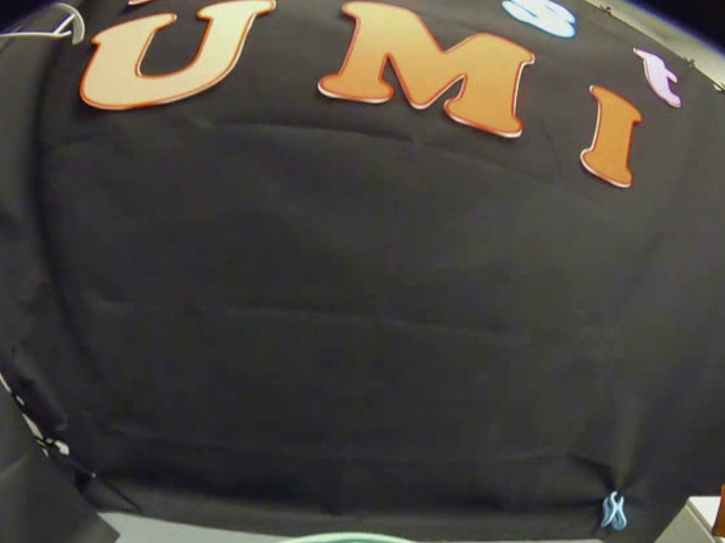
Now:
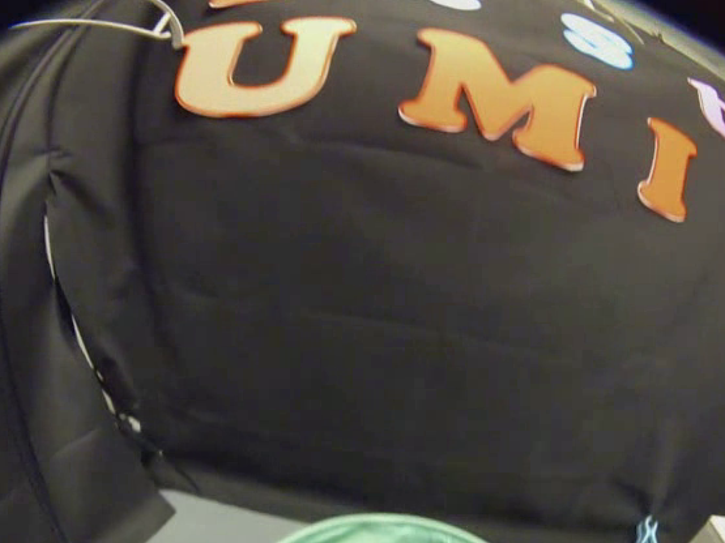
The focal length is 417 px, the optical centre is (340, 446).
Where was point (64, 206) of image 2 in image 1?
out of view
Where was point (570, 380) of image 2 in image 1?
[520, 360]
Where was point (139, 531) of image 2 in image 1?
out of view
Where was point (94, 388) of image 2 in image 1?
[15, 413]
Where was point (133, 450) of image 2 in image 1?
[66, 475]
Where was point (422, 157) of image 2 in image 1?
[345, 132]
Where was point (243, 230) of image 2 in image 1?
[153, 226]
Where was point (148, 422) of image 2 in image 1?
[76, 443]
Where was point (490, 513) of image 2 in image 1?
[449, 503]
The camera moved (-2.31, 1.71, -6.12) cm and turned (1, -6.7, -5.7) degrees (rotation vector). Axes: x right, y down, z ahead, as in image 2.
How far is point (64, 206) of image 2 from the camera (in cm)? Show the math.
In image 1: out of view, so can't triangulate
Depth ≈ 53.8 cm
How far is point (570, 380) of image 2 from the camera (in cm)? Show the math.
In image 1: (520, 360)
Lens distortion: too large to triangulate
Depth ≈ 77.9 cm
